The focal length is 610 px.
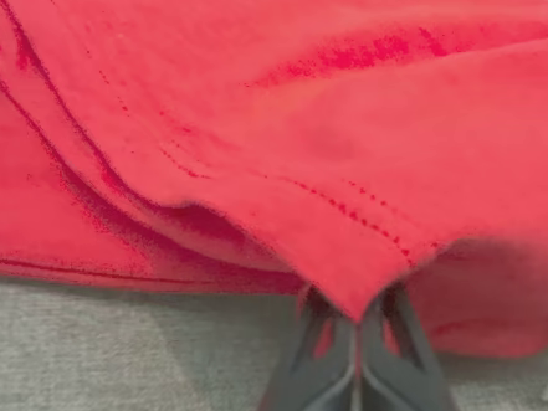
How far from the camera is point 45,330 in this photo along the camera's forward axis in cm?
12.9

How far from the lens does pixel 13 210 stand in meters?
0.147

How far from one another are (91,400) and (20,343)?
0.063ft

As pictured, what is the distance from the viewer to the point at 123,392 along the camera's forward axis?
0.122 m

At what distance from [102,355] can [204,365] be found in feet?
0.068

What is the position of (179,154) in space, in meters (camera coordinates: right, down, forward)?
(-0.022, -0.012, 0.152)

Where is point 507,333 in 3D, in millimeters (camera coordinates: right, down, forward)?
(54, 29, 134)

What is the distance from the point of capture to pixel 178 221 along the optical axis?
0.139 m

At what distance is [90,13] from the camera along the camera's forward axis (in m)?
0.176

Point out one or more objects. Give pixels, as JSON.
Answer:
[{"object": "red hem", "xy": [357, 286]}]

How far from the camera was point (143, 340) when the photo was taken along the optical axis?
132 millimetres

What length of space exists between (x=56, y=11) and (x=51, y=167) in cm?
4.6

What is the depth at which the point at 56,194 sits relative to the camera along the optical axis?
0.152m

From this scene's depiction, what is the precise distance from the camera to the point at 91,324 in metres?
0.132
